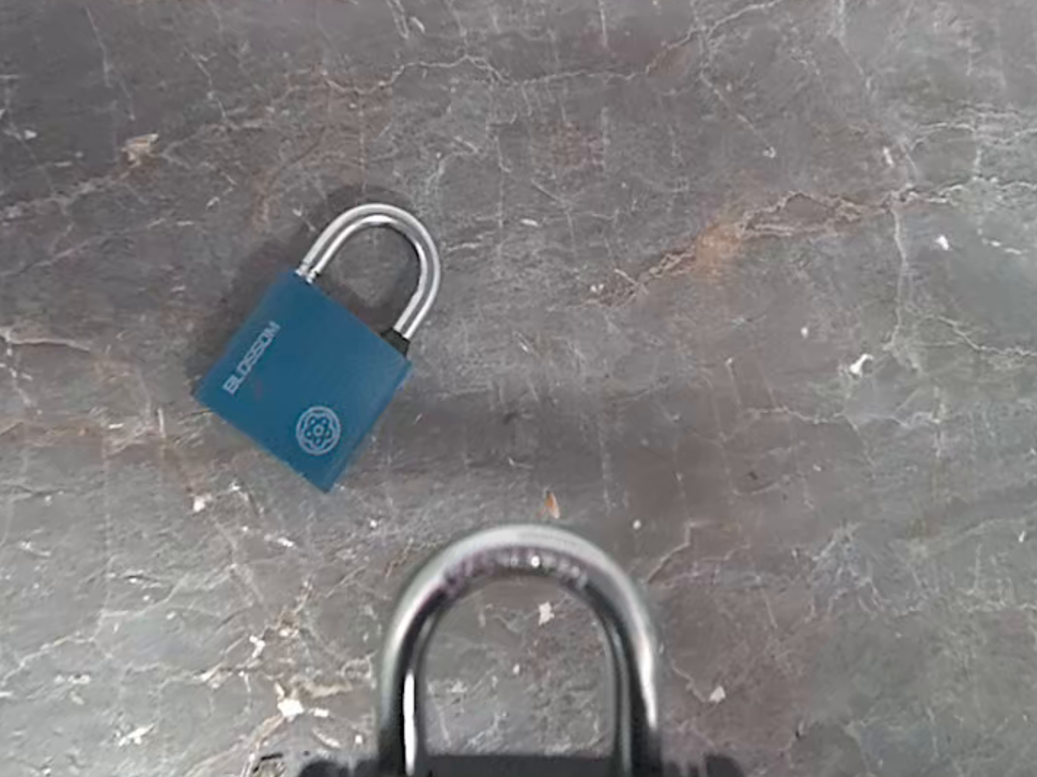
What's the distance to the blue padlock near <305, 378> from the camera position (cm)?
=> around 22.1 cm
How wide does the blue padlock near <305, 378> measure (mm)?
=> around 36 mm
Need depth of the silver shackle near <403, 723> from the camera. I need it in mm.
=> around 91 mm
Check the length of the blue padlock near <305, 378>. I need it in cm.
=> around 6.2 cm
